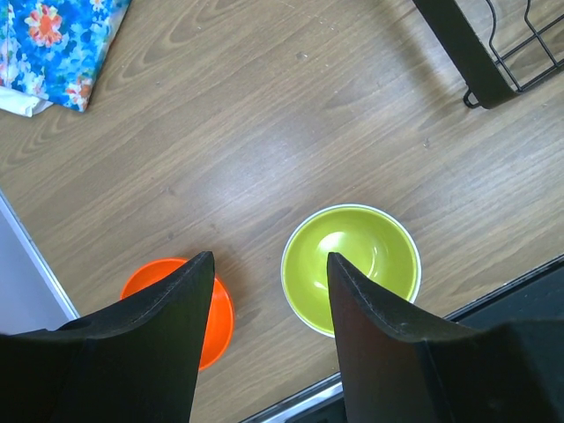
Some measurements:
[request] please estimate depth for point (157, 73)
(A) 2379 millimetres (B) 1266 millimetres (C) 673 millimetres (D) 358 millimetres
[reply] D
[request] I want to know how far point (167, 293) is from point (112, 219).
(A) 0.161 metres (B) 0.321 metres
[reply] B
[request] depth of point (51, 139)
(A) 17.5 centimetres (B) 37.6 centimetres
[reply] B
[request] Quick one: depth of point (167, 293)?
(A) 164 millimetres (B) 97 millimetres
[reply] B
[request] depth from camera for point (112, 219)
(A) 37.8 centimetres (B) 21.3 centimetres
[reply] A
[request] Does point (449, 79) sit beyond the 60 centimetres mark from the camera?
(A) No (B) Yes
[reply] A
